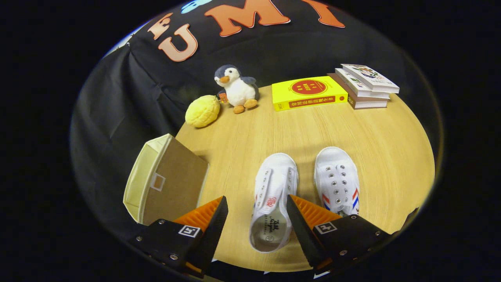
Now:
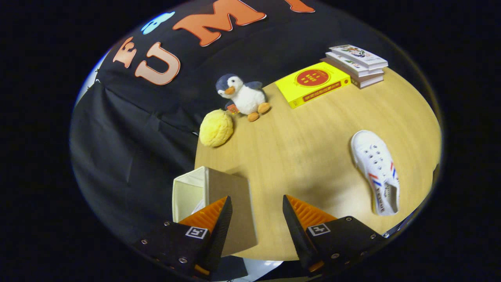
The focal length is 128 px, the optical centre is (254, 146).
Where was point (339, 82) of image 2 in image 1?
[334, 97]
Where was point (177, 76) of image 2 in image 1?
[191, 58]
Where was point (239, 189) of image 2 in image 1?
[194, 168]
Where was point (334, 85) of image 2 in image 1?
[326, 98]
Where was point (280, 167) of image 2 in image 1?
[239, 161]
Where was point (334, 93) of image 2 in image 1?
[324, 107]
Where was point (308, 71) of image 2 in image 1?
[308, 81]
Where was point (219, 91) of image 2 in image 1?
[215, 77]
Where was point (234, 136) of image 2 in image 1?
[216, 122]
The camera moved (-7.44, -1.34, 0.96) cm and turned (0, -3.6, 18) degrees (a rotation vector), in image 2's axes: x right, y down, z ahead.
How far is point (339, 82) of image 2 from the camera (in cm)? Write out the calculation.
Same point in image 1: (334, 97)
Lens distortion: too large to triangulate
Estimated depth ≈ 31.6 cm
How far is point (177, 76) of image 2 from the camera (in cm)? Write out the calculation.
Same point in image 1: (191, 58)
Lens distortion: too large to triangulate
Estimated depth ≈ 53.5 cm
